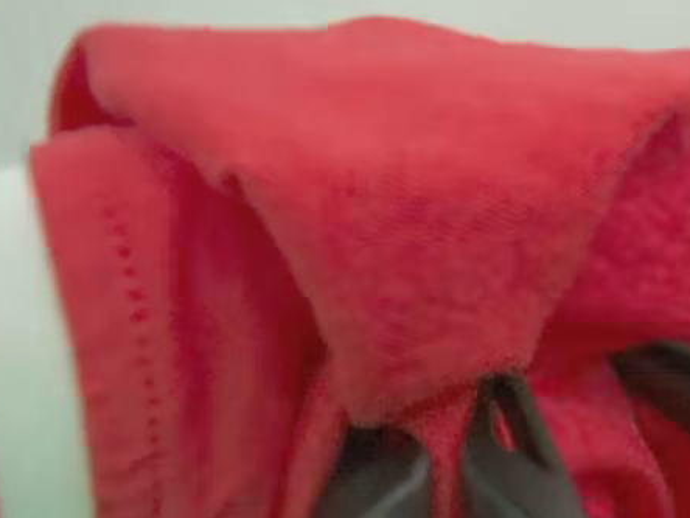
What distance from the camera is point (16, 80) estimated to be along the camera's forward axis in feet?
1.99

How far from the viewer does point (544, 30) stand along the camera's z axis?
0.69 metres

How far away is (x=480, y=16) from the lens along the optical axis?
0.67 m

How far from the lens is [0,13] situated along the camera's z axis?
585 mm

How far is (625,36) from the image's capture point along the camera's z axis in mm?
715
